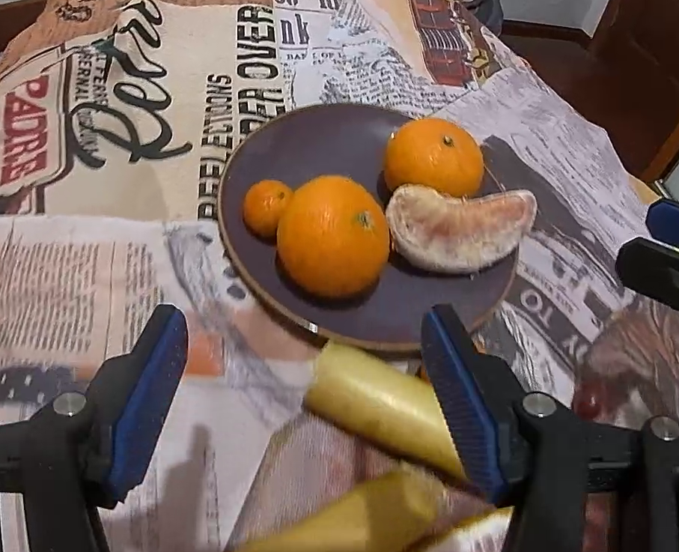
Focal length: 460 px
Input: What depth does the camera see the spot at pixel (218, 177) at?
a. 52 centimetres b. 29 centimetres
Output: b
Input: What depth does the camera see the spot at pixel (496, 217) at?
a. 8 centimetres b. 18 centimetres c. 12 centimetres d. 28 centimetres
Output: d
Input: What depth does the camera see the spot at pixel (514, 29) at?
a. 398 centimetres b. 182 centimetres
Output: b
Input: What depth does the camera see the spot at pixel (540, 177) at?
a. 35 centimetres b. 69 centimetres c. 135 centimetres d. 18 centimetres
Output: a
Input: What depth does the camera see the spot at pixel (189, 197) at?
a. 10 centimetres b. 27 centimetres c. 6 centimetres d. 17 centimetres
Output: b
